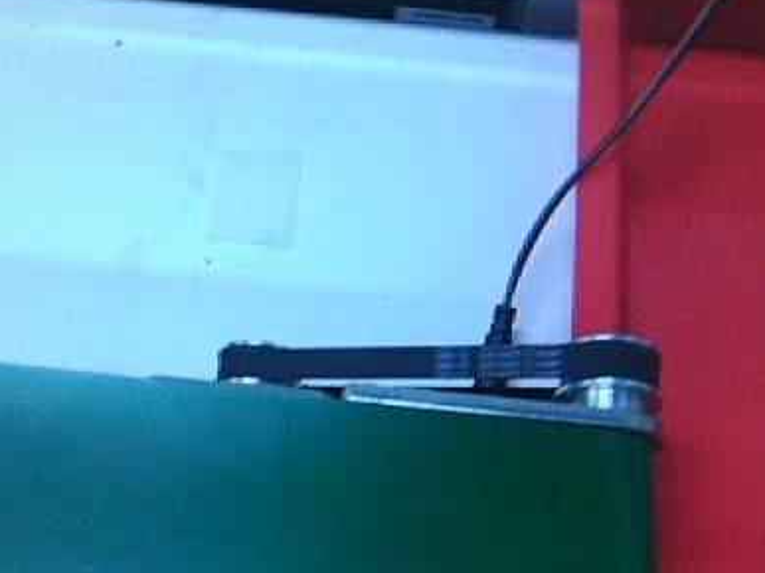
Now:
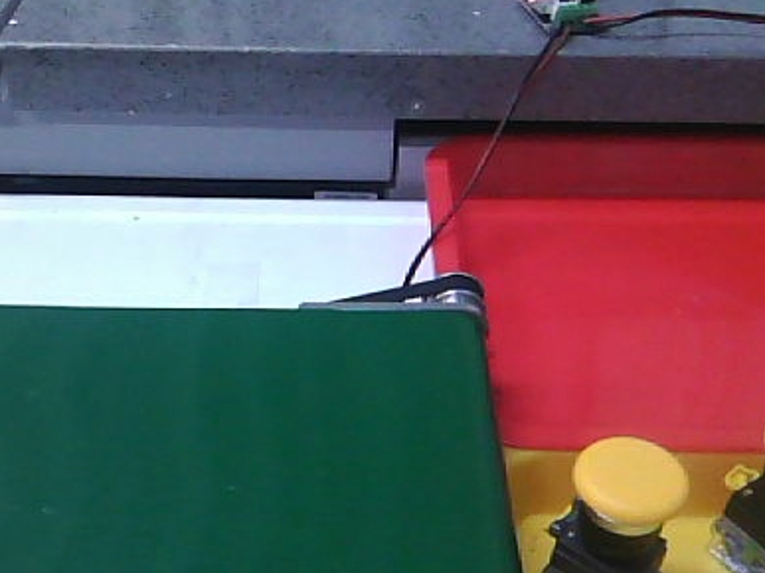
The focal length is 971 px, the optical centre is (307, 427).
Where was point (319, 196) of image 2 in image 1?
[403, 17]
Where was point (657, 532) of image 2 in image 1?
out of view
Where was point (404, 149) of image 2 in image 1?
out of view
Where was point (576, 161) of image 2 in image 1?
out of view
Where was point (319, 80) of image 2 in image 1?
out of view
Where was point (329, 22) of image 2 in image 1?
out of view
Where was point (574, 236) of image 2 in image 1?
out of view
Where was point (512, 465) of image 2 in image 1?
out of view
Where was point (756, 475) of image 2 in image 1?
out of view
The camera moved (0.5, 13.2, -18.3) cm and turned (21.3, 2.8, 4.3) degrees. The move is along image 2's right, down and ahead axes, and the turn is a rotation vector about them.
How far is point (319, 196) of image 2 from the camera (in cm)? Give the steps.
Same point in image 1: (403, 17)
Lens distortion: small
Without the rotation = (403, 17) rotated by (-21.3, -2.8, -4.3) degrees = (334, 397)
Shift in y = 397 - 196 = 201 px
Pixels from centre = 397 - 427 = -30 px
Depth = (focal length · move down - pixels from centre · move ahead) / shift = (971 · 13.2 - (-30) · (-18.3)) / 201 = (12817.2 - 549) / 201 = 12268.2 / 201 = 61.0 cm
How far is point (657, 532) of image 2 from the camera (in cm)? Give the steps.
Same point in image 1: out of view, so can't triangulate
Depth ≈ 34.0 cm
